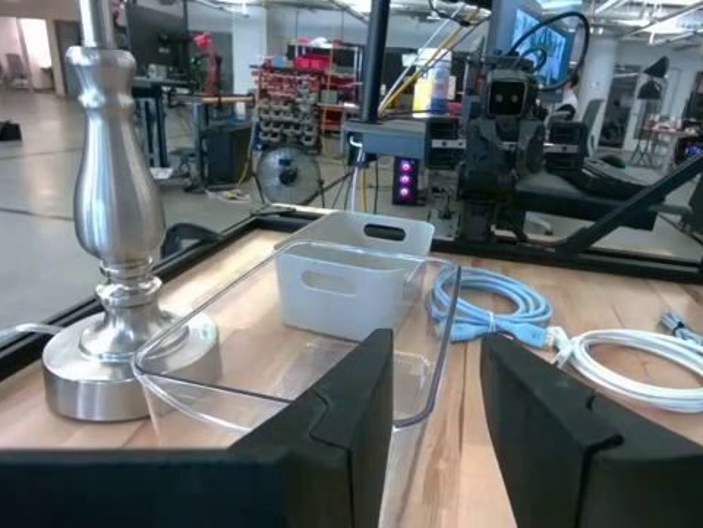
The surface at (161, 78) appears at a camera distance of 4038 millimetres.
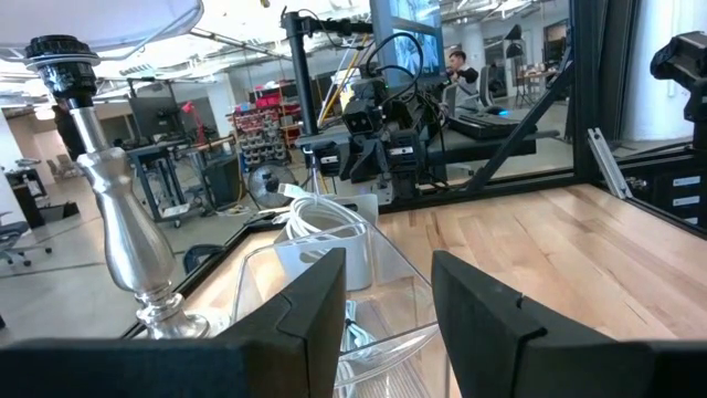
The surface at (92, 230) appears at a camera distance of 3925 millimetres.
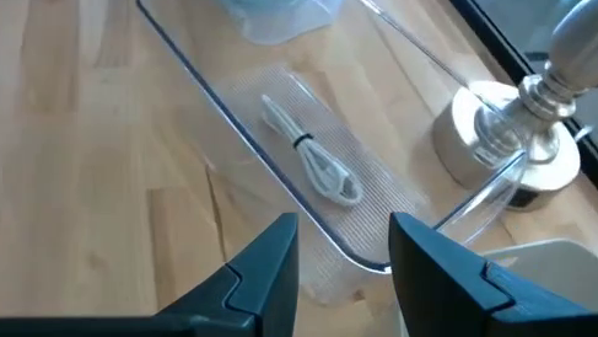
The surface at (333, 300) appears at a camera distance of 267 millimetres.
